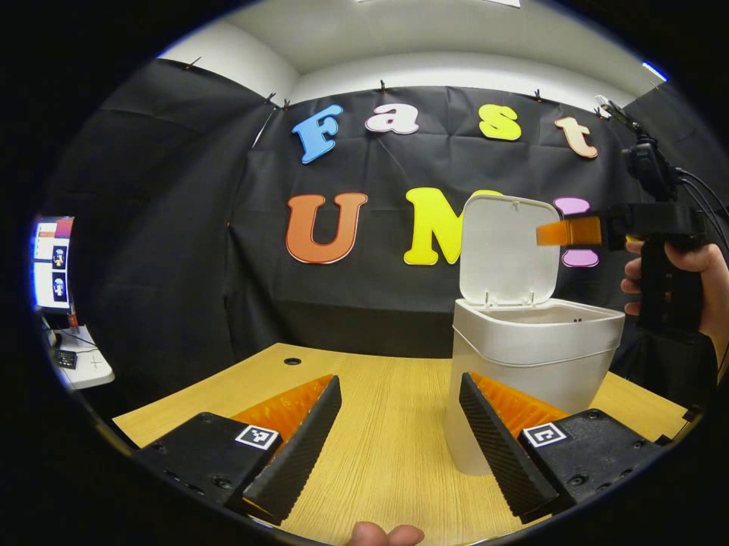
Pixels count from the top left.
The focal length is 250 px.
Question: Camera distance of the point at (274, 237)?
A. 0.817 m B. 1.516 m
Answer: A. 0.817 m

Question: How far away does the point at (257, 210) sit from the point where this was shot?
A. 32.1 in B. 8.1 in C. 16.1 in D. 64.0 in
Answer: A. 32.1 in

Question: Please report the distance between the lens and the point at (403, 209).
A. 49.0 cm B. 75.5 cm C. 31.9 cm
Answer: B. 75.5 cm

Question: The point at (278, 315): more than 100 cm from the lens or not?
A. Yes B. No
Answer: B. No

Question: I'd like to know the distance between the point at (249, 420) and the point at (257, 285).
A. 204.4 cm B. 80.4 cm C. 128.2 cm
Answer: B. 80.4 cm

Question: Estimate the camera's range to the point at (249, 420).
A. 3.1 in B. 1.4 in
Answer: A. 3.1 in

